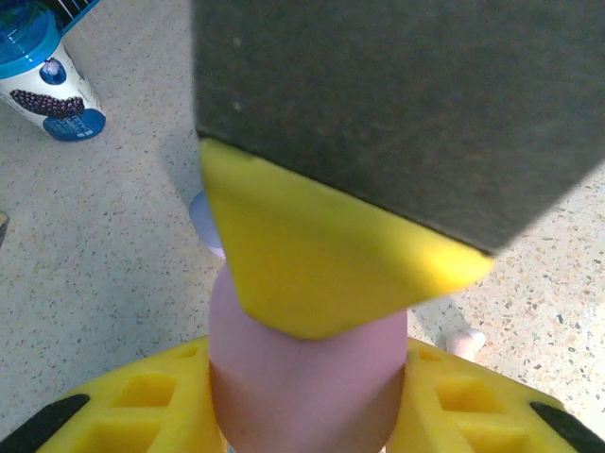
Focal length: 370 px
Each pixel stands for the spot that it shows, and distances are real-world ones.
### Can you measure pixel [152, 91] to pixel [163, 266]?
~8.7 in

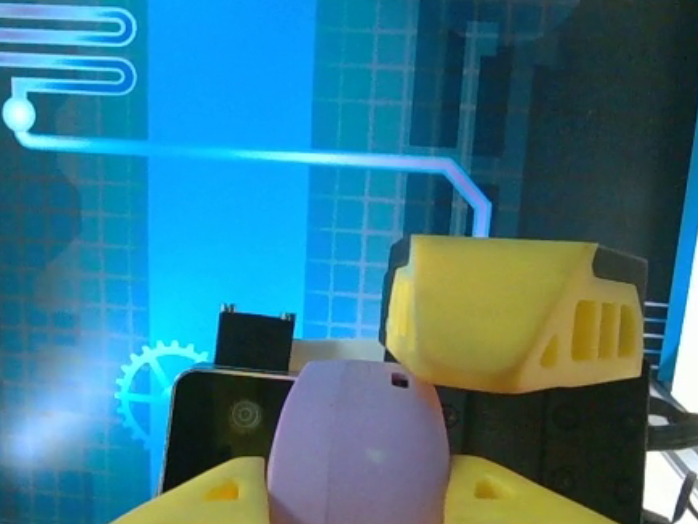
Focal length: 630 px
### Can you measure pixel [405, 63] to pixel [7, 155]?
~19.0 in

